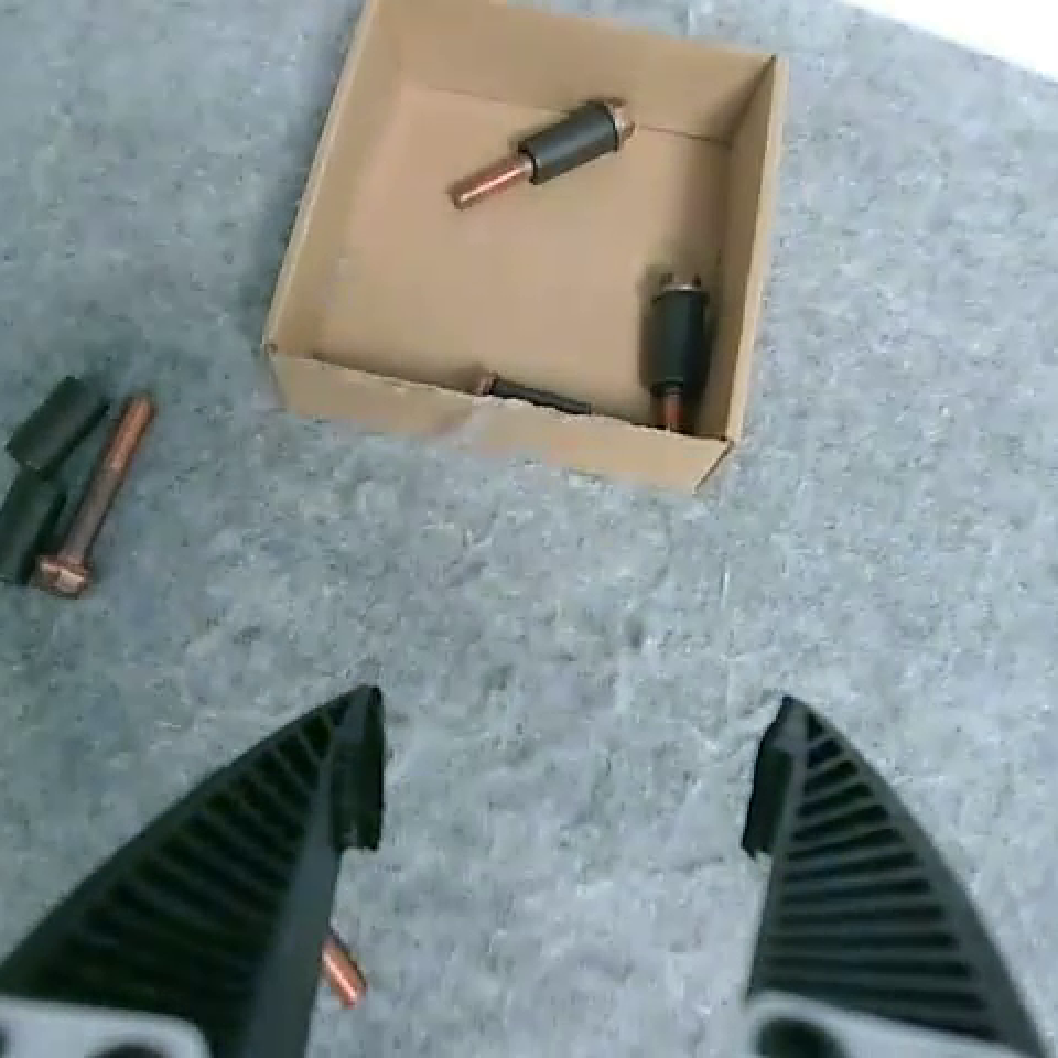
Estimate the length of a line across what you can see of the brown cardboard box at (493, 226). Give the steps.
True span ≈ 15.1 cm
Opposite edges: (305, 189), (764, 280)
Span in pixels = √((764 - 305)² + (280 - 189)²) = 468 px
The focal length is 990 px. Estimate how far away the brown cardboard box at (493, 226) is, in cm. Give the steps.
Depth = focal length × true span / span in pixels = 990 × 15.1 / 468 = 31.9 cm
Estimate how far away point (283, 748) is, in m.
0.113
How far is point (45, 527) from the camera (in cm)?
33.6
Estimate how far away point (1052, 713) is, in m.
0.332
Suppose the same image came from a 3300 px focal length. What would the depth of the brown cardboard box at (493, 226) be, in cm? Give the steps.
Depth = focal length × true span / span in pixels = 3300 × 15.1 / 468 = 106.5 cm
